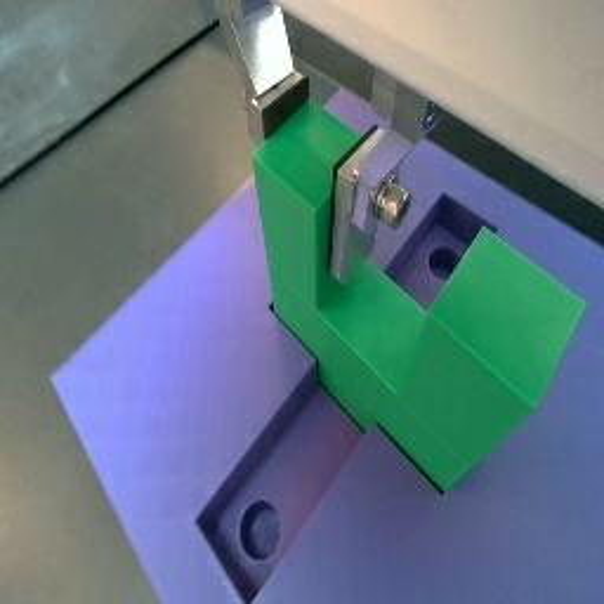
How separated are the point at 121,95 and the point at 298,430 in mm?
349

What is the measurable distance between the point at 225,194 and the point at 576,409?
25.7 centimetres

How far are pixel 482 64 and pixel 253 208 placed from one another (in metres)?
0.171

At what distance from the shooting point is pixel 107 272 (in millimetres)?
287

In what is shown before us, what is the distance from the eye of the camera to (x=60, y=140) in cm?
36.6

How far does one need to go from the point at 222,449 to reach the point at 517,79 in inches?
5.80

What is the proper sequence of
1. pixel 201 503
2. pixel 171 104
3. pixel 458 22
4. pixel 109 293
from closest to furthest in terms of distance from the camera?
pixel 458 22 → pixel 201 503 → pixel 109 293 → pixel 171 104

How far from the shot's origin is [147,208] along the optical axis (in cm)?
31.3

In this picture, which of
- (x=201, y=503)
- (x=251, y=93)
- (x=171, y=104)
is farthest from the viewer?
(x=171, y=104)

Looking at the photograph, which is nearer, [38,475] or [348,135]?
[348,135]

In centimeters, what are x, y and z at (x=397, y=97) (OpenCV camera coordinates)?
(2.9, -4.4, 10.5)

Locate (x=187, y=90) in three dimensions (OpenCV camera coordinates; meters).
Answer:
(-0.112, -0.164, 0.380)

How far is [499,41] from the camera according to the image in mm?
60

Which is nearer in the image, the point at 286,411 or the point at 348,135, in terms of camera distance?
the point at 348,135

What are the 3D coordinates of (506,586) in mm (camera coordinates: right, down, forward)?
(77, 78, 132)

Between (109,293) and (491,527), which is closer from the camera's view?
(491,527)

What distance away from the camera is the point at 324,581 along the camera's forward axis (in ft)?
0.457

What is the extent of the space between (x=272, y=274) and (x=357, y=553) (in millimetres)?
93

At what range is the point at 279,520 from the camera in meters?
0.176

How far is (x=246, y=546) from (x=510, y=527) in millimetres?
111

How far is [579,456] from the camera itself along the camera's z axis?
0.148m

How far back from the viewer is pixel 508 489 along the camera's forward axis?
14.5cm

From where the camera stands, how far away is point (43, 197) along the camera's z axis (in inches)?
13.17
